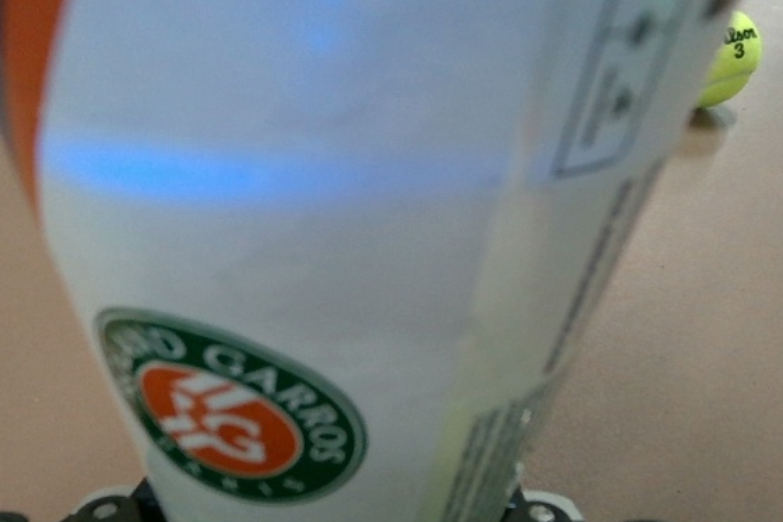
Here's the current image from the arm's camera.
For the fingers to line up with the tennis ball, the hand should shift 9.9 in to the right.
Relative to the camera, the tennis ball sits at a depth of 14.1 in.
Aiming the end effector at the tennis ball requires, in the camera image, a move up.
